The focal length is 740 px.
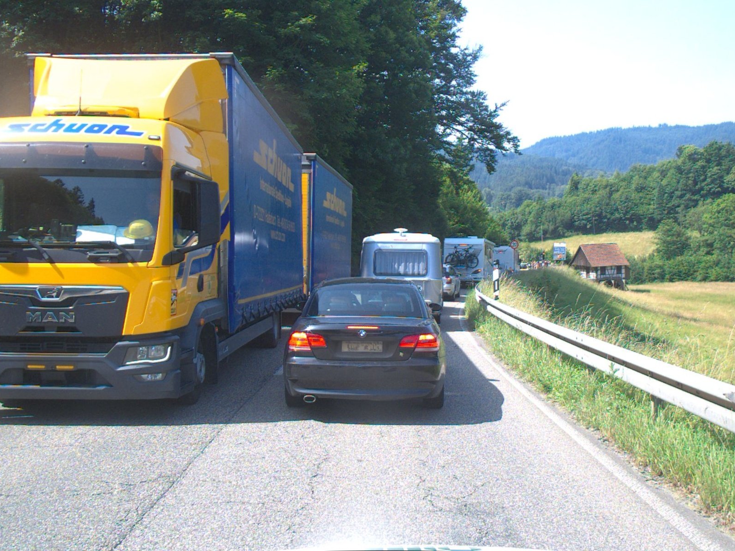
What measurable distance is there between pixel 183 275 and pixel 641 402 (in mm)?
4689

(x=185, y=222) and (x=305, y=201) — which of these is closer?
(x=185, y=222)

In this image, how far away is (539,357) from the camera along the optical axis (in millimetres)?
10399

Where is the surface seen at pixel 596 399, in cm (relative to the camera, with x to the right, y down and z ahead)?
(236, 122, 760)

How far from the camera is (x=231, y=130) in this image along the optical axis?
32.0 ft

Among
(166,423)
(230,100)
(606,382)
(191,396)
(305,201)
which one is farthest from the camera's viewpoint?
(305,201)

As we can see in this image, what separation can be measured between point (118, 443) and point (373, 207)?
131 ft

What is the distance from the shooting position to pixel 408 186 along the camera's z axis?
56240mm

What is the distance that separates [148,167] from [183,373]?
2046mm

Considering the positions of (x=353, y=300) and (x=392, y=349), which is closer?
(x=392, y=349)

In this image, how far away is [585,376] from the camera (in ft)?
26.7

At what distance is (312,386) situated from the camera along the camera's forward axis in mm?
7319

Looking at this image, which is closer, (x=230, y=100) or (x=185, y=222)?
(x=185, y=222)

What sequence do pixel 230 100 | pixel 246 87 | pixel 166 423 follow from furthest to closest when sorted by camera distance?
pixel 246 87 → pixel 230 100 → pixel 166 423

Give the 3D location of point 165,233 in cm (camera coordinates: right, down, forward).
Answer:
(-206, -41, 763)

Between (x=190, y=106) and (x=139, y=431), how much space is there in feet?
12.5

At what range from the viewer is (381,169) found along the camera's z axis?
5309 cm

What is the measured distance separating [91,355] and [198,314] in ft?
3.89

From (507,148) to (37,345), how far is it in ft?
230

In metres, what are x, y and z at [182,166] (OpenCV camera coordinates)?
(-1.94, -1.09, 7.80)

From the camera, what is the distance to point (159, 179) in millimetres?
7759

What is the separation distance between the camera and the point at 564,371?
8.78m

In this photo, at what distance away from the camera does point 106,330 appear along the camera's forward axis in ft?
24.4
